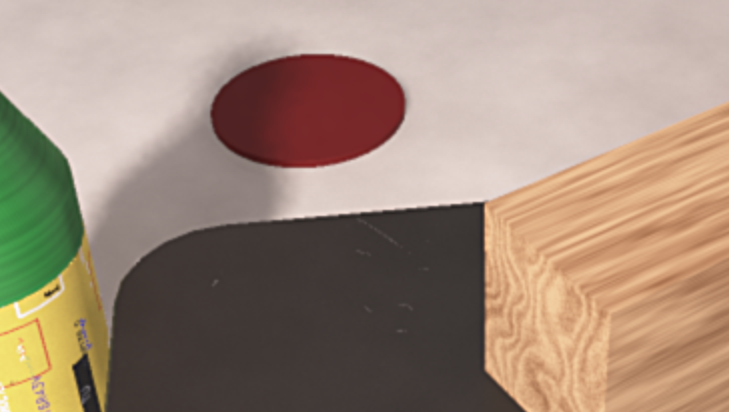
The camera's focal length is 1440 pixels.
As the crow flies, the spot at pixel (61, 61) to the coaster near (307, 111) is 13.4 centimeters.
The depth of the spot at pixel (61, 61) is 70.9 centimeters.
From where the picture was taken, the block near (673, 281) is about 29.5 centimeters away.
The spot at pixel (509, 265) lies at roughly 32.0 centimeters from the camera.
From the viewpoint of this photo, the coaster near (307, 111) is 65.5 centimeters away.
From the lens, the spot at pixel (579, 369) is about 30.8 centimeters away.
